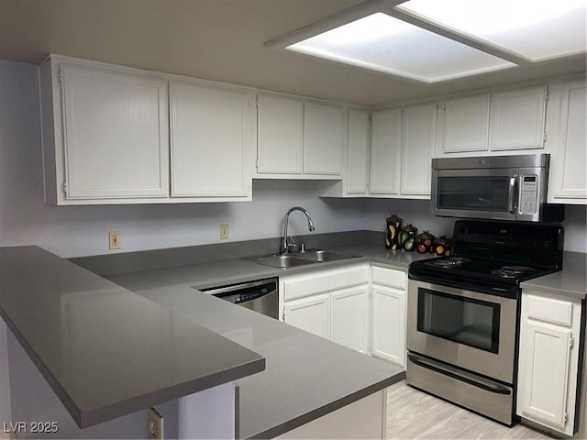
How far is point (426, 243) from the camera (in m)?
3.523
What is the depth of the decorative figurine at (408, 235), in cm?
368.0
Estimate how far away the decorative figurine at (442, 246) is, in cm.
343.0
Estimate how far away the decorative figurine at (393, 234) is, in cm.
376.4
